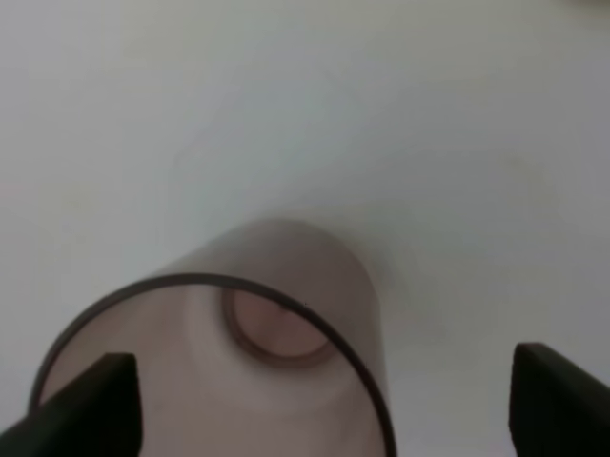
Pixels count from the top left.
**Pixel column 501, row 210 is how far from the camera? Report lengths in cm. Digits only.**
19.4

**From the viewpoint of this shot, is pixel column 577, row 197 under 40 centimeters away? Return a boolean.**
True

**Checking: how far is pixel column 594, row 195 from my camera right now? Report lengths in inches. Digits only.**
7.5

